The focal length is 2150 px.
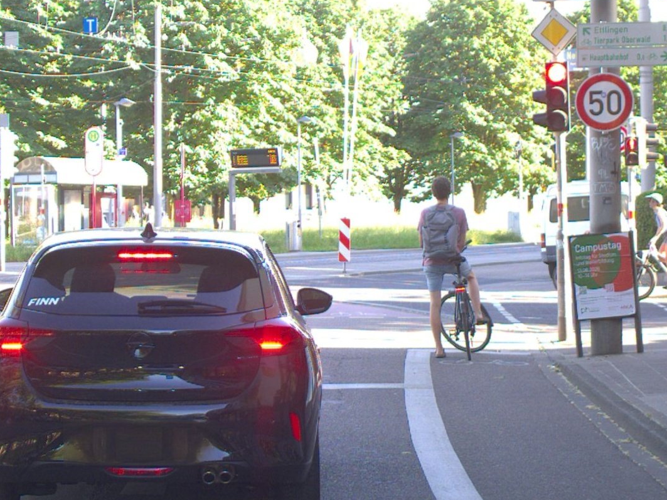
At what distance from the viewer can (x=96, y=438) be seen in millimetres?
9669

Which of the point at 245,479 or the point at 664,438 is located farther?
the point at 664,438

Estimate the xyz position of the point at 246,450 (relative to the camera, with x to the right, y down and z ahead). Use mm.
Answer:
(-396, 903, 9760)

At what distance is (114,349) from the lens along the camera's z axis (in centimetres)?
982

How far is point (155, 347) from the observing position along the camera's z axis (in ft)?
31.9

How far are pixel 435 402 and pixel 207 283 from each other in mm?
7619

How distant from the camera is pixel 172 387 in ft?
31.9

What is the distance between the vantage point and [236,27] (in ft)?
254

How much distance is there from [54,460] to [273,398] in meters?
1.03

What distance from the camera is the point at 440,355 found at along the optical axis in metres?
22.7

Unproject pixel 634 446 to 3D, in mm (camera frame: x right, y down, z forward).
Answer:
(1982, 1288, 14299)

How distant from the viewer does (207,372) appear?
32.5 feet

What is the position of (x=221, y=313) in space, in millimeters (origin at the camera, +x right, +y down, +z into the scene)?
(-516, 290, 9850)

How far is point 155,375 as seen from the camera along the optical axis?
384 inches

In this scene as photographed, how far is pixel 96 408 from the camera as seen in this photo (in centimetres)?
957

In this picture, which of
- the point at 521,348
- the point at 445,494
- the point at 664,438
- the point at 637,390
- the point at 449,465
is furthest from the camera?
the point at 521,348

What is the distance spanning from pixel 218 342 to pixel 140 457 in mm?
619

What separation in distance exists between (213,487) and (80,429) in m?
0.72

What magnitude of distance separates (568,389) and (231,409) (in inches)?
365

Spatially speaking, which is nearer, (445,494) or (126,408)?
(126,408)

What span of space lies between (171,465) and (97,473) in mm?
340

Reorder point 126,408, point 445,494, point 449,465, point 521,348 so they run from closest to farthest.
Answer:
1. point 126,408
2. point 445,494
3. point 449,465
4. point 521,348

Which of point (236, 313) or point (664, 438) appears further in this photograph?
point (664, 438)
